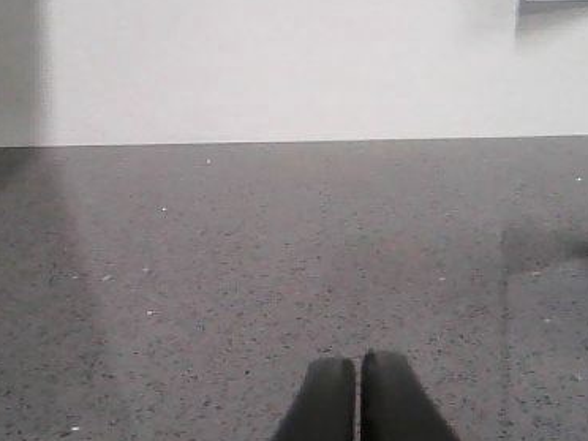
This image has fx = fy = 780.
Measured in 3D, the distance from the point at (15, 416) to the point at (162, 97) is 404 millimetres.
Measured in 3D, the distance from the point at (444, 135) to the point at (136, 32) is 269 millimetres.
Measured in 3D, the distance from the point at (555, 60) to the point at (245, 361) is 440 millimetres.
